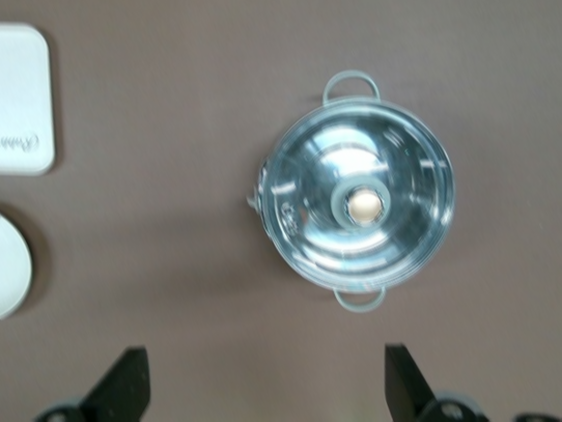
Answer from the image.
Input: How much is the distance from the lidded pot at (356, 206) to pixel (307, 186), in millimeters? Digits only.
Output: 148
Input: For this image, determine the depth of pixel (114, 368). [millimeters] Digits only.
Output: 134
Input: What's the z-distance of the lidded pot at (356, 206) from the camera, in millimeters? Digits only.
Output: 449
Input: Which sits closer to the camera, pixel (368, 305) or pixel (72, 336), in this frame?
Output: pixel (368, 305)
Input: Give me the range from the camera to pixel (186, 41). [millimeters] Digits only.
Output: 602
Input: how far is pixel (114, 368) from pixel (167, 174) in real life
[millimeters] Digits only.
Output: 528
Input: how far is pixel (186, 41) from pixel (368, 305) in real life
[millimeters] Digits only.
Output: 476
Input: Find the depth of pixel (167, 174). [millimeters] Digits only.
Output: 636
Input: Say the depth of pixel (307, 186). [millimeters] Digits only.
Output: 586
